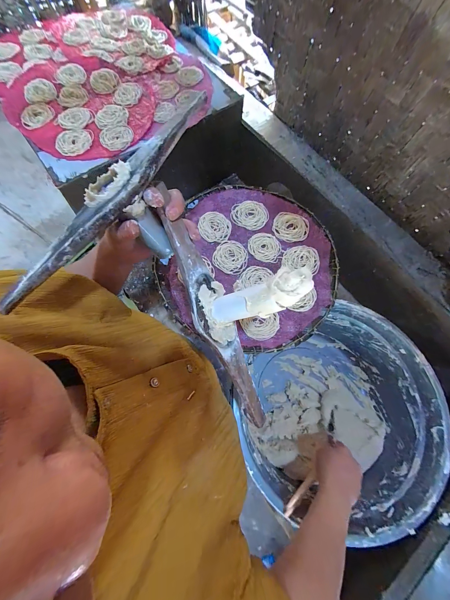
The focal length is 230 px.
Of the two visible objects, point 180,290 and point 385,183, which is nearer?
point 180,290

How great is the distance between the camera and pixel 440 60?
1.391 ft

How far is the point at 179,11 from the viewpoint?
866 millimetres

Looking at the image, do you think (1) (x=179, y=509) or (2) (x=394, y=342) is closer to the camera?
(1) (x=179, y=509)

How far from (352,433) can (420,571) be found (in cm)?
20.9

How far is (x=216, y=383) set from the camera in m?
0.351

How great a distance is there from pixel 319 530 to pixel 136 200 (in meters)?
0.494

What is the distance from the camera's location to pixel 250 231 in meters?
0.515

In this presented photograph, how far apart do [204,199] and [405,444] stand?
69.9 centimetres

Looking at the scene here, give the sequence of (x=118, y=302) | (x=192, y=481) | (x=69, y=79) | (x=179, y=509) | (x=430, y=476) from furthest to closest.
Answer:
1. (x=69, y=79)
2. (x=430, y=476)
3. (x=118, y=302)
4. (x=192, y=481)
5. (x=179, y=509)

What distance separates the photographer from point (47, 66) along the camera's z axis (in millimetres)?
581

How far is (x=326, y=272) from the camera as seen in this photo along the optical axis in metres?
0.492

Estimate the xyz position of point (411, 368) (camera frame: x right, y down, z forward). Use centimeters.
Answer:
(40.2, 14.7, 50.5)

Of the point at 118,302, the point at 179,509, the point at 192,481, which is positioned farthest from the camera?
the point at 118,302

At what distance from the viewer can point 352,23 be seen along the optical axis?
0.497 m

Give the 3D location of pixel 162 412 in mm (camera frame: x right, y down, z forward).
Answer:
(-69, 122, 248)

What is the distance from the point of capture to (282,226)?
1.704 ft

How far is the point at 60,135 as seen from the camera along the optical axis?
1.678ft

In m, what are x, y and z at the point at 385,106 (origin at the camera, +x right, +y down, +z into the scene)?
(0.373, -0.452, 0.536)

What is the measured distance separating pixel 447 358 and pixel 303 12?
0.925m

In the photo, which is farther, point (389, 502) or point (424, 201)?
point (424, 201)

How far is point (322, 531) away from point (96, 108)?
95.3 centimetres

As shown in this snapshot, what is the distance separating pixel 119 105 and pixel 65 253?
582mm
